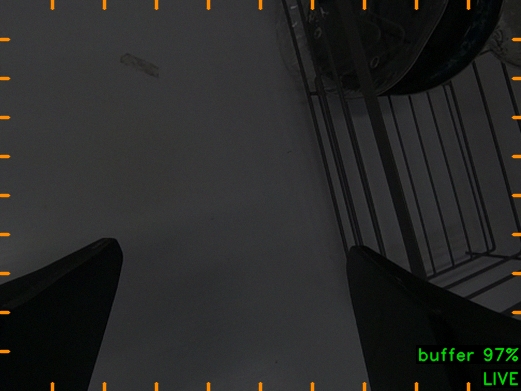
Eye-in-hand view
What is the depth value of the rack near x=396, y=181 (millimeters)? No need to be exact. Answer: 284
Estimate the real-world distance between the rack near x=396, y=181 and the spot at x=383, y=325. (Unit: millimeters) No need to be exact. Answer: 189
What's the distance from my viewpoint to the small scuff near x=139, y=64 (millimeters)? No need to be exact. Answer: 323
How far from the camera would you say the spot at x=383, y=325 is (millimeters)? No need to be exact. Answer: 110
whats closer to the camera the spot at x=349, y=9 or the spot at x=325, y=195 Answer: spot at x=349, y=9
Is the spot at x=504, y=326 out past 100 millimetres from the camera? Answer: no
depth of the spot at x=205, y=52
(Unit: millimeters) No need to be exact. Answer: 353
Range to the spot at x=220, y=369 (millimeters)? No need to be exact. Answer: 310
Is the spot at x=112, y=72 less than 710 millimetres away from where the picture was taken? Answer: yes
